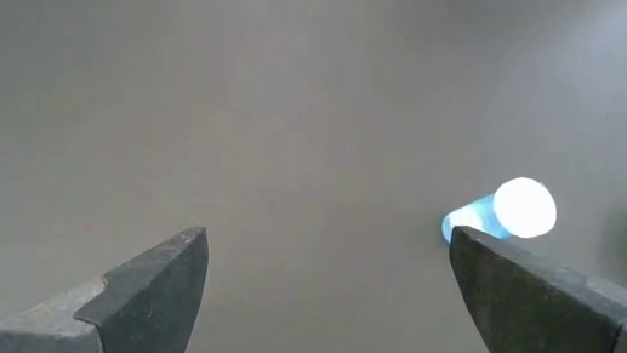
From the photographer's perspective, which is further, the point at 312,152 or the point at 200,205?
the point at 312,152

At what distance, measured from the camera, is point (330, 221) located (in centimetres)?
23.2

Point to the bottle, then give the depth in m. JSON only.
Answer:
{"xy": [506, 211], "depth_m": 0.188}

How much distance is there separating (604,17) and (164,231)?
1.244ft

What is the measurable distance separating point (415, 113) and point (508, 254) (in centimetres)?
19.3

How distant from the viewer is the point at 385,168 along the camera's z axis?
0.250 meters

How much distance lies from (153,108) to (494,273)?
0.207 m

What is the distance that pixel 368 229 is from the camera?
23.5 centimetres

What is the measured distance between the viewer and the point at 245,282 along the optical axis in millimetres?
211

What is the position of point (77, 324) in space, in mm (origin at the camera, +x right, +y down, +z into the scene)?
(-35, 22, 56)

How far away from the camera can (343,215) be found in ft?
0.770

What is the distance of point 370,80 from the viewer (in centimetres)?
26.8

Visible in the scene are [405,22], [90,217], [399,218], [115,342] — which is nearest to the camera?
[115,342]

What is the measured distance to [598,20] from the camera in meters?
0.332

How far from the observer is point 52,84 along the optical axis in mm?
222

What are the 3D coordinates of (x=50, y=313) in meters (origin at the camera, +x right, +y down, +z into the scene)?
(-0.042, 0.022, 0.059)

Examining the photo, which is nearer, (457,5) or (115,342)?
(115,342)

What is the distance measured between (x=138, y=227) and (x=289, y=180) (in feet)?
0.291
